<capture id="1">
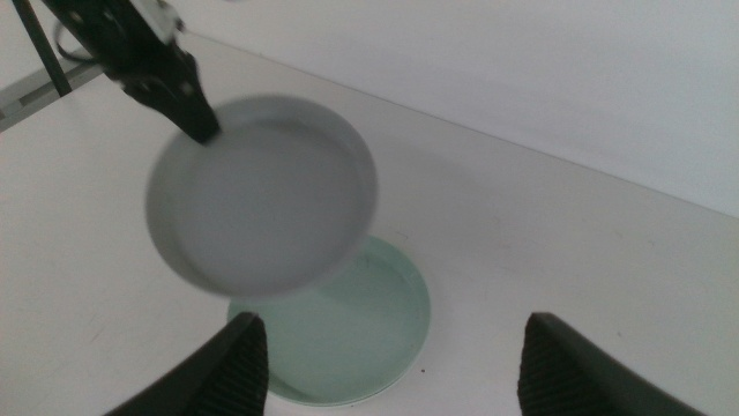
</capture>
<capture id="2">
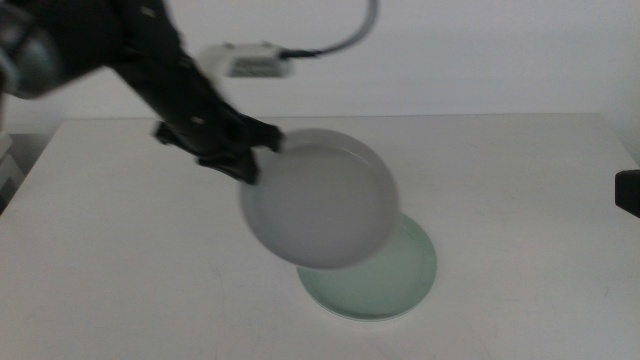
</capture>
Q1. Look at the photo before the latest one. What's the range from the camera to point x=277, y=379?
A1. ~17.6 inches

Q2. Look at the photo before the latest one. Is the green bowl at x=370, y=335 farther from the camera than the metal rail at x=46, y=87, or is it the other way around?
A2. The metal rail

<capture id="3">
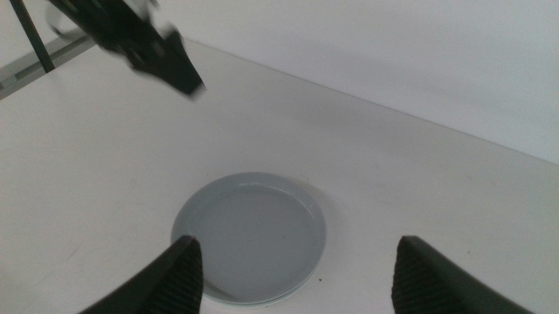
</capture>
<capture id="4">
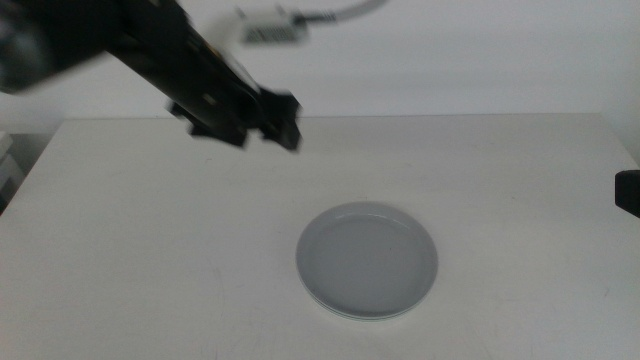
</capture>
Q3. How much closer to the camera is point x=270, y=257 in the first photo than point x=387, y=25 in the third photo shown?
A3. 6.5 inches

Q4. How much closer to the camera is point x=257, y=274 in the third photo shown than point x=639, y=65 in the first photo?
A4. 2.9 inches

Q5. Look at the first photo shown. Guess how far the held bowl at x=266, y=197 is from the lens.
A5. ~17.4 inches

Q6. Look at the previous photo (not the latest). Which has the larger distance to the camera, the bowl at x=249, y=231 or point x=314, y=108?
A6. Point x=314, y=108

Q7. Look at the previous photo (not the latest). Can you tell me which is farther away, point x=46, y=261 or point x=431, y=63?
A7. Point x=431, y=63

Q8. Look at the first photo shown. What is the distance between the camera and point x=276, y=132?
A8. ~18.3 inches

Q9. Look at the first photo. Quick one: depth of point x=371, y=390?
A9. ~16.9 inches

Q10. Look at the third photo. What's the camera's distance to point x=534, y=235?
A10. ~19.3 inches

